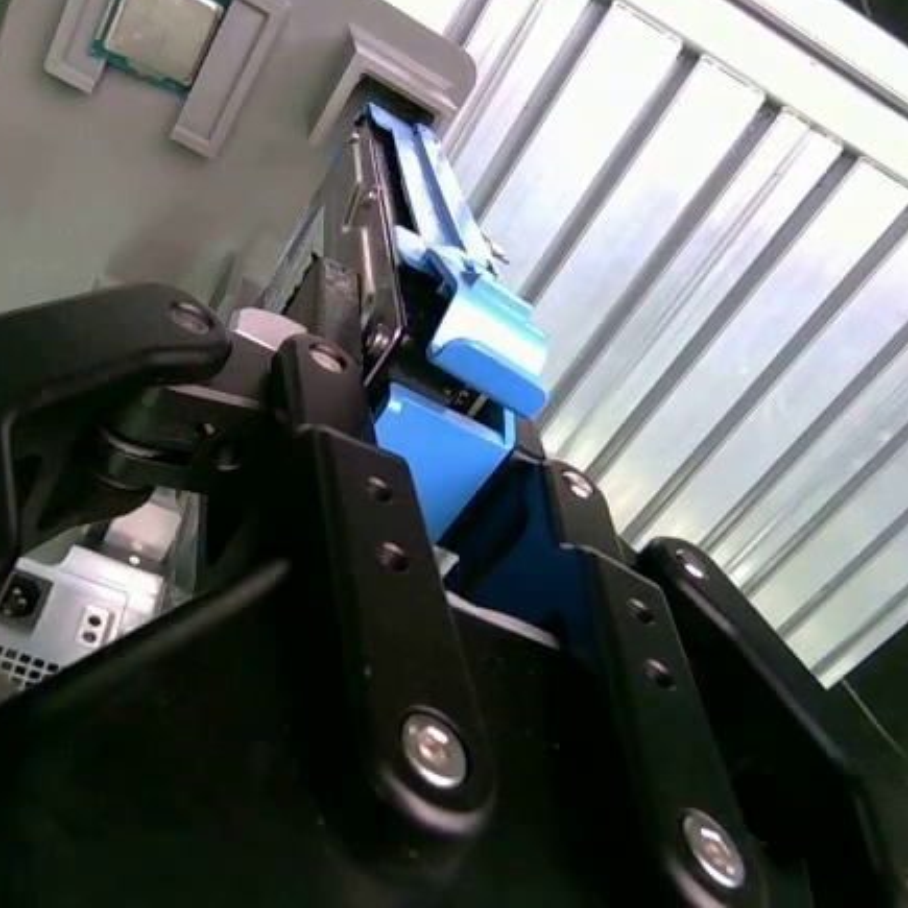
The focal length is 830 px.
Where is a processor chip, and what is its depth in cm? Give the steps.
Position in the image: (159, 26)
Opposite edges: (111, 0), (208, 43)
Apparent size = √((208 − 111)² + (43 − 0)²) = 106 px
Physical size ≈ 3.4 cm
Distance = focal length × physical size / apparent size = 830 × 3.4 / 106 = 26.6 cm
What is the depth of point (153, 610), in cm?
41.1
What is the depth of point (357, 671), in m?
0.068
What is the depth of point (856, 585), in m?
0.433
